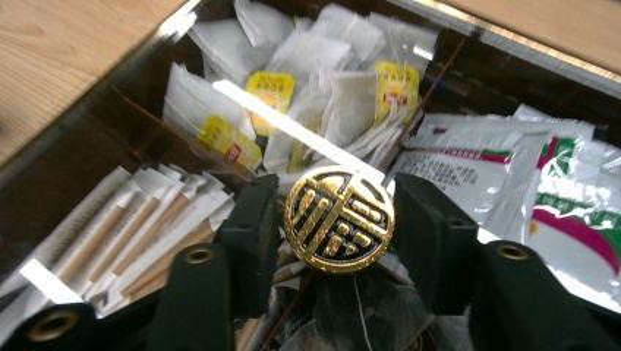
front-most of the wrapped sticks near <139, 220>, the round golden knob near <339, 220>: round golden knob
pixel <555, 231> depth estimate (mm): 128
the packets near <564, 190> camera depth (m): 0.134
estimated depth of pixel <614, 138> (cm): 15.1
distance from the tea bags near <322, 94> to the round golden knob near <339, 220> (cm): 7.6
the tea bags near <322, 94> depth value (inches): 5.7
